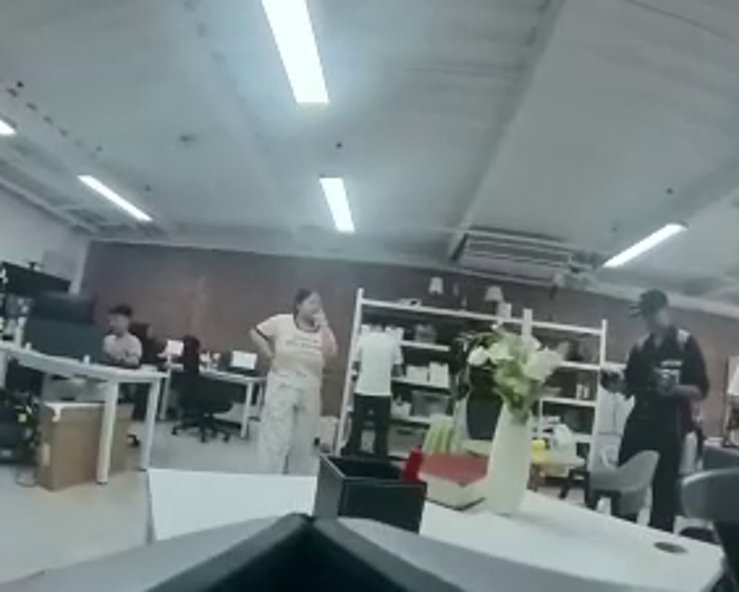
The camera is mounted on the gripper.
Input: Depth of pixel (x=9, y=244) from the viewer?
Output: About 354.1 cm.
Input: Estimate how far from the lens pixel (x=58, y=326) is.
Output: About 216.6 cm.
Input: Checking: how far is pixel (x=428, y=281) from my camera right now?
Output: About 495.9 cm.
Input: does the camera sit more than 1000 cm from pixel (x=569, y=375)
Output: Nope.
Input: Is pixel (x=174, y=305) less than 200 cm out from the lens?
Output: Nope.
